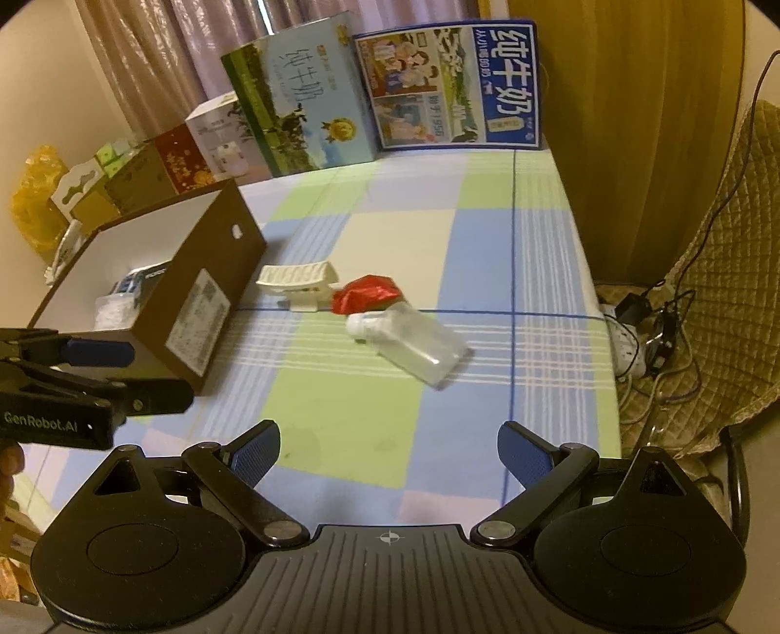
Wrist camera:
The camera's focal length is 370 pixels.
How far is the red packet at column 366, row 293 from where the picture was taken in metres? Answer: Looks like 0.349 meters.
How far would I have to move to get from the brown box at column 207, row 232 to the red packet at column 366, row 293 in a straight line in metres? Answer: About 0.196 meters apart.
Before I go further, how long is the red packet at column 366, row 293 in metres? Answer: My estimate is 0.066 meters.
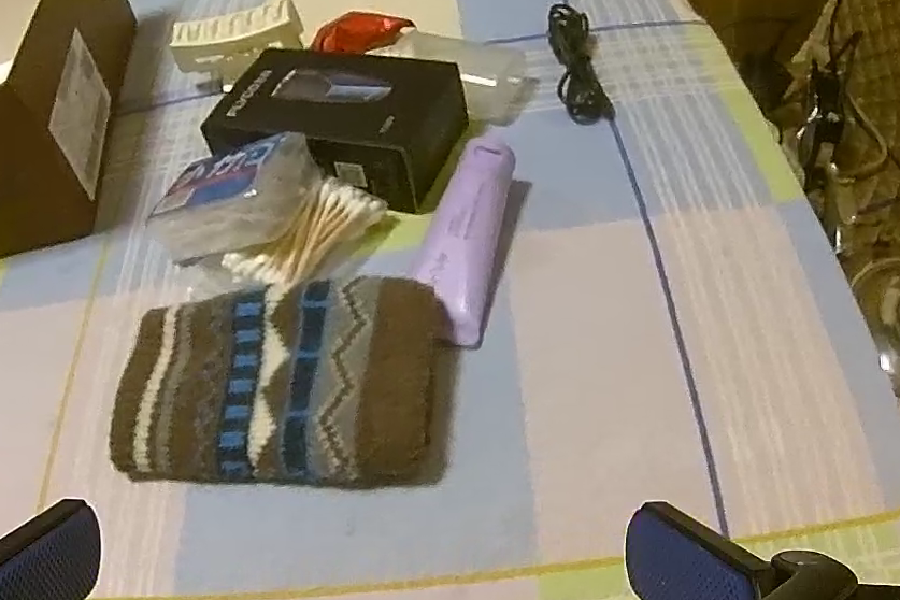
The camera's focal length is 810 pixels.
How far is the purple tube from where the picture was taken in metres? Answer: Looks like 0.375 meters.
